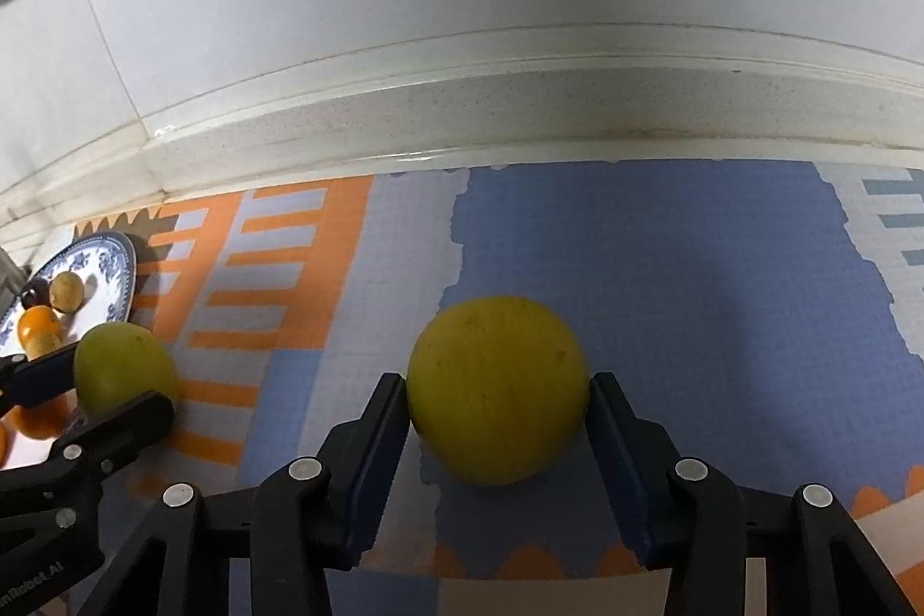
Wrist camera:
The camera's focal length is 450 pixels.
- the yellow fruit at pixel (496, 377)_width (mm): 44
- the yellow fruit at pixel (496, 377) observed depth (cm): 10
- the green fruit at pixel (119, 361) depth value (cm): 12
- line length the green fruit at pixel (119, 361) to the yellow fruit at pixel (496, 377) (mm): 139
